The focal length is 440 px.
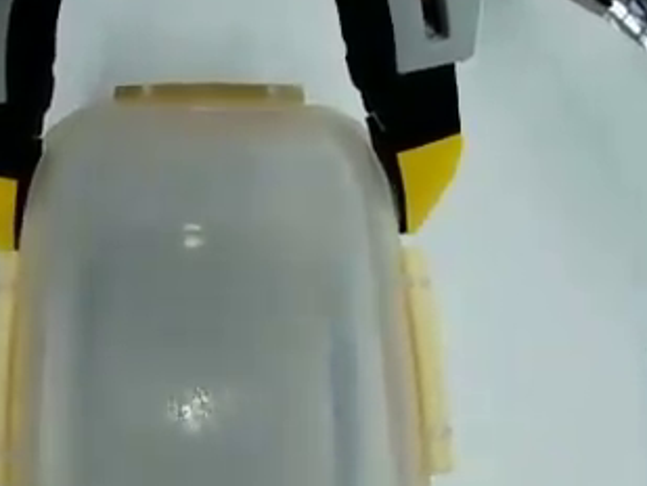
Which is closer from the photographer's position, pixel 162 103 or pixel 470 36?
pixel 470 36

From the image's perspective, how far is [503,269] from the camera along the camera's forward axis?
228mm

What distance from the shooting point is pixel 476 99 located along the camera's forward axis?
293 mm

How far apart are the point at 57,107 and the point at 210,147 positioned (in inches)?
5.43

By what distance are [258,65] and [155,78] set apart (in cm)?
6.0

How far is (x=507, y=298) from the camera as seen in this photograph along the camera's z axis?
0.220 metres

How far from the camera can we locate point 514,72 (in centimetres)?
33.4

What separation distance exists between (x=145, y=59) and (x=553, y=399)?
29.1 cm

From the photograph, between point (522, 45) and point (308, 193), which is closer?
point (308, 193)

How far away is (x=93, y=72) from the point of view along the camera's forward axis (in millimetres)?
220

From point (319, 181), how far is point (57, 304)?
83 mm

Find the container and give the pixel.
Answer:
[210,405]

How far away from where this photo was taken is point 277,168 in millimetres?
133

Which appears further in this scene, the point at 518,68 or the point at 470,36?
the point at 518,68

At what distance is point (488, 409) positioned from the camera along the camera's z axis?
0.189 meters

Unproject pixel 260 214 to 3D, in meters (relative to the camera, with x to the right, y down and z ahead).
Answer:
(-0.018, -0.008, 0.128)

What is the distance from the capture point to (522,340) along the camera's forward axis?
8.33 inches

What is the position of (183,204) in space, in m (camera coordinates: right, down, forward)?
(-0.039, -0.012, 0.121)
